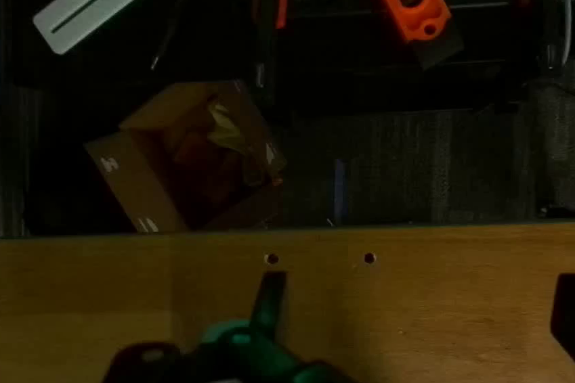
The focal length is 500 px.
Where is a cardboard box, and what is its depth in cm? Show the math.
Location: (189, 162)
Edge pixels: (125, 211), (265, 123)
Span in the image = √((265 - 125)² + (211 - 123)²) = 165 px
Real span ≈ 39.0 cm
Distance = focal length × real span / span in the image = 500 × 39.0 / 165 = 118.2 cm
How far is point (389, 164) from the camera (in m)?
1.28
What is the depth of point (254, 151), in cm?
123.1
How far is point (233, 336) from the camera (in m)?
0.11
